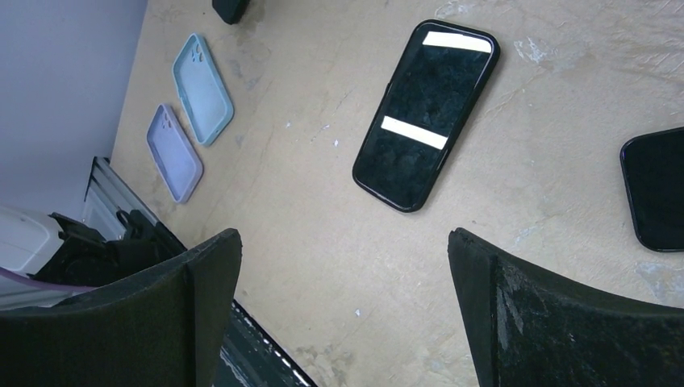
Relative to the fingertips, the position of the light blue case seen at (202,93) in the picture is higher.
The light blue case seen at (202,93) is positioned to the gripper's left.
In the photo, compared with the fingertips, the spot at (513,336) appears lower.
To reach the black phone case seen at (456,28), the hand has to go right.
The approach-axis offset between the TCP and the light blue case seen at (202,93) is 32.9 cm.
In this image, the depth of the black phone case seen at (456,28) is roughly 27.1 cm.
